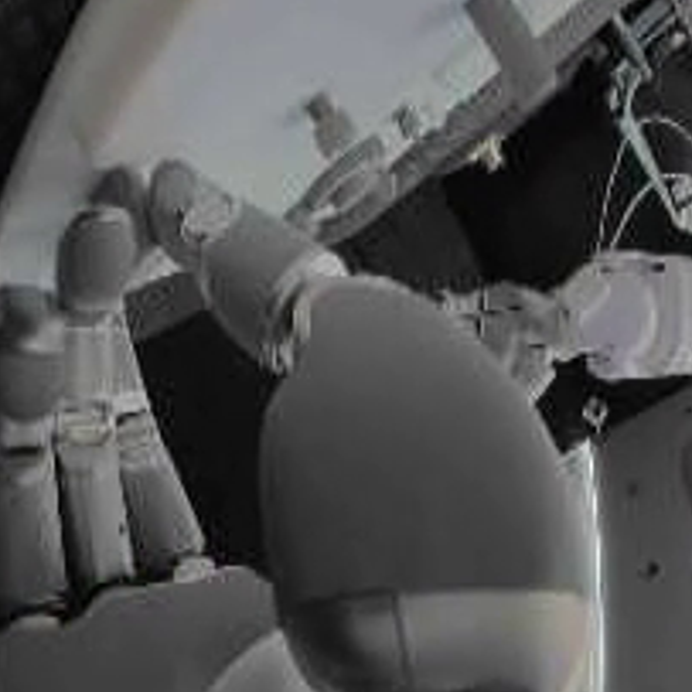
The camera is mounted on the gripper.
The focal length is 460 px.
Could you estimate how much farther the point at column 570, row 383 is from the camera than the point at column 328, row 189 (mm)?
Answer: ~2641 millimetres
Range to the point at column 175, row 138 (mm)?
Answer: ~96 millimetres
The point at column 465, row 8 is how far from the camera (mm)?
Answer: ~147 millimetres
I'd like to know the distance between the point at column 570, row 383 and the point at column 28, row 158. In mm, please.
Answer: ~3256 millimetres
What depth would a depth sensor at the camera report for the point at column 165, row 189 (mm)?
Answer: ~102 millimetres
